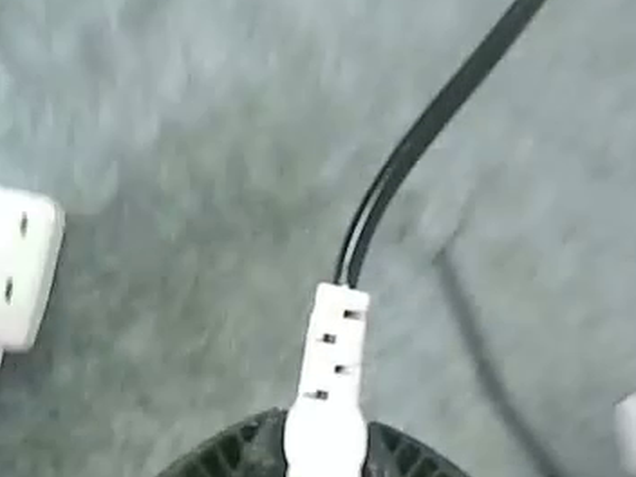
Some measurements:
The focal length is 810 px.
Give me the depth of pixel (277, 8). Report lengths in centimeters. 31.9 centimeters.
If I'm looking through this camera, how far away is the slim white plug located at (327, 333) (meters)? 0.130 meters.
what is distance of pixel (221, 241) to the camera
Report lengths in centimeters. 30.5 centimeters.
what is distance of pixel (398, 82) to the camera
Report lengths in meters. 0.323 meters.
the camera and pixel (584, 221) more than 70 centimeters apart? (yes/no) No.
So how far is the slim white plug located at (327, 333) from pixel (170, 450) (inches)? 7.1 inches.
